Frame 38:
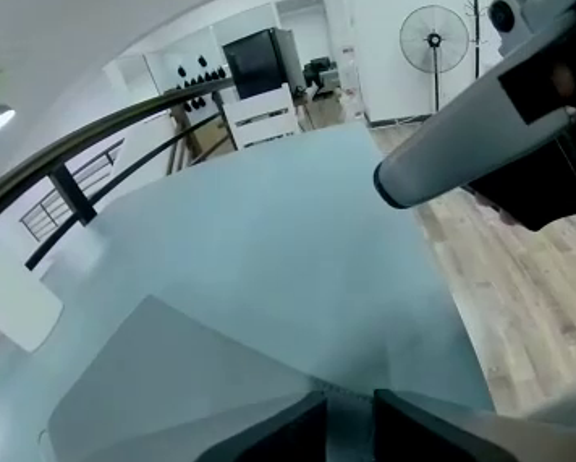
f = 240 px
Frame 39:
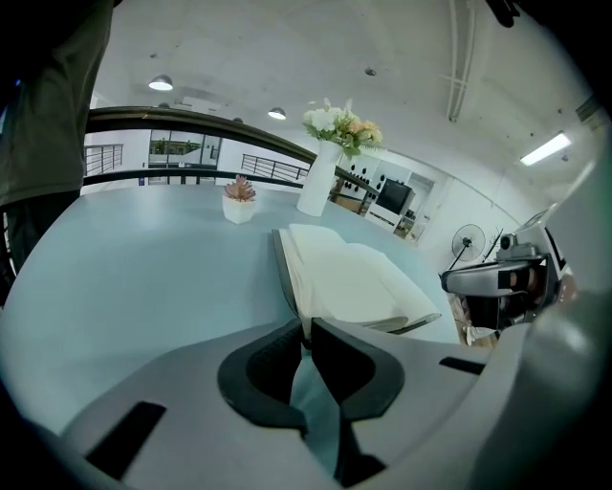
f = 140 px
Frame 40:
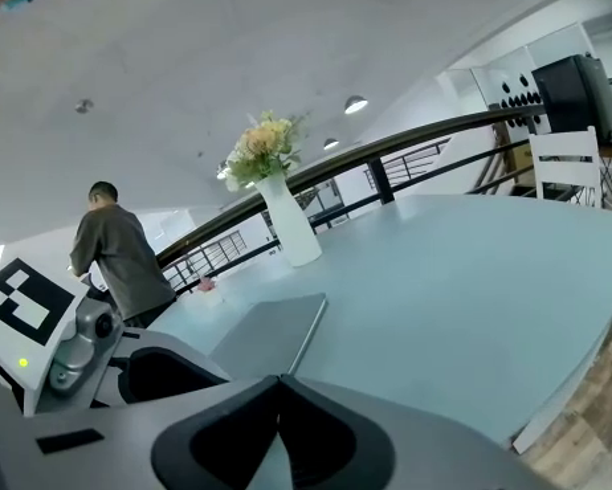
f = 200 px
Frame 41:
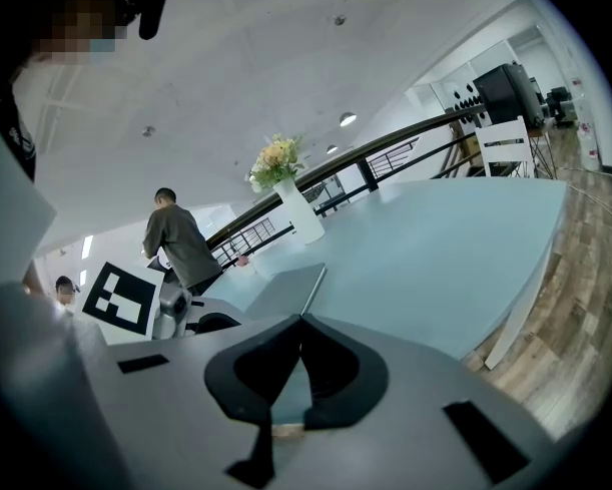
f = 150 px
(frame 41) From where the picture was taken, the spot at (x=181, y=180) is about 270.1 cm away.
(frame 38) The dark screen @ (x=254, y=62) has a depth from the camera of 152.2 cm.
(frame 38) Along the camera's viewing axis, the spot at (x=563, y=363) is 43.4 cm out.
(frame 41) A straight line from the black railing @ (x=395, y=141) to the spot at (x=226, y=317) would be 118.5 cm long.
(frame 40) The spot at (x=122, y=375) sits 8.6 cm from the camera.
